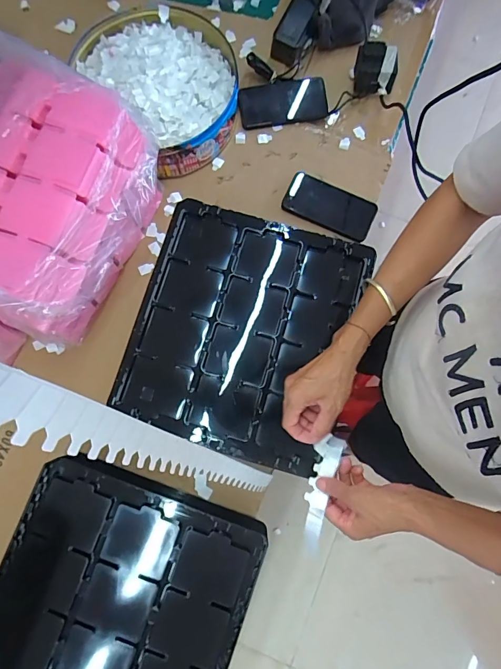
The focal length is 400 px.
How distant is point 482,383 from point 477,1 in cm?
196.0

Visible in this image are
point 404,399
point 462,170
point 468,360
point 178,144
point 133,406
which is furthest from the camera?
point 178,144

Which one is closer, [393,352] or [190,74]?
[393,352]

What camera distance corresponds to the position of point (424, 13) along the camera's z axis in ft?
2.57

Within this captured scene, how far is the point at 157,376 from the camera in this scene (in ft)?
2.01

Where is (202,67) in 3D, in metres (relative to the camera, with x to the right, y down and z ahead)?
(-0.088, -0.494, 0.732)

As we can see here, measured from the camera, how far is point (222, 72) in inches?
29.19

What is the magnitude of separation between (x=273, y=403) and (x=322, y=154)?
1.586ft

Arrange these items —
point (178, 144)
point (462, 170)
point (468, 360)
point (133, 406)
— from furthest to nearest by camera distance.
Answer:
point (178, 144), point (133, 406), point (462, 170), point (468, 360)

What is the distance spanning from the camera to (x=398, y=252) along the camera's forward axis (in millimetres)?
476

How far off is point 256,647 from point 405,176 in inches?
65.19

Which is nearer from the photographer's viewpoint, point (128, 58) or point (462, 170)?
point (462, 170)

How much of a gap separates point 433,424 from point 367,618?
45.54 inches

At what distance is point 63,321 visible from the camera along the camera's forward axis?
0.59m

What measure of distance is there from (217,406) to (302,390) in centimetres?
16.4

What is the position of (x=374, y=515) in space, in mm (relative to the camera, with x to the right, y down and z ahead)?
(144, 209, 458)

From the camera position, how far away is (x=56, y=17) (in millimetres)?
814

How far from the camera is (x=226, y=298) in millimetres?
636

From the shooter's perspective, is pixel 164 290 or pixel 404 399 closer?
pixel 404 399

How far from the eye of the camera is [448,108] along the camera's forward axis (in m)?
1.60

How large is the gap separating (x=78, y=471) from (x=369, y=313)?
0.47 meters

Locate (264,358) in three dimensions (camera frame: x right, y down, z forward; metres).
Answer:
(0.022, 0.039, 0.624)

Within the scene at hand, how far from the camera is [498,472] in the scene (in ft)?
0.94
